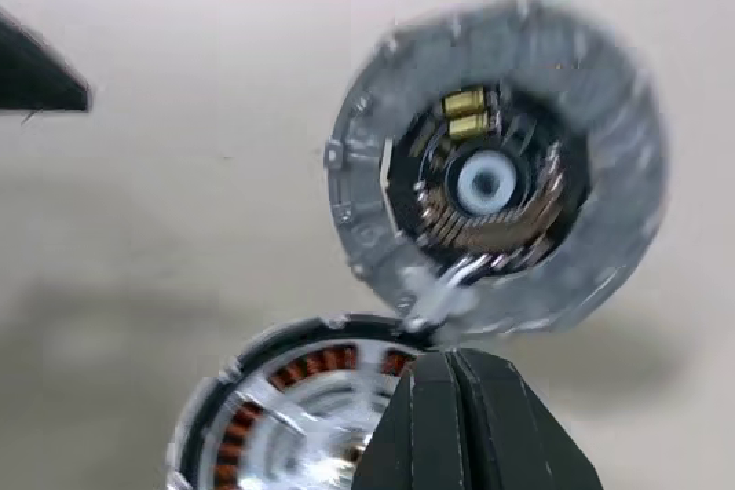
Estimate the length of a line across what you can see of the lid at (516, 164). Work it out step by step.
Actual span ≈ 8.5 cm
Opposite edges: (327, 176), (664, 155)
Apparent span = √((664 - 327)² + (176 - 155)²) = 338 px
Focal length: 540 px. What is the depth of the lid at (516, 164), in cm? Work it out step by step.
Depth = focal length × actual span / apparent span = 540 × 8.5 / 338 = 13.6 cm
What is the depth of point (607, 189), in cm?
13.4
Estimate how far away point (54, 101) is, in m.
0.145
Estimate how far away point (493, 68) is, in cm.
13.2
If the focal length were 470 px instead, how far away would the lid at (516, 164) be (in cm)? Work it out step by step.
Depth = focal length × actual span / apparent span = 470 × 8.5 / 338 = 11.8 cm
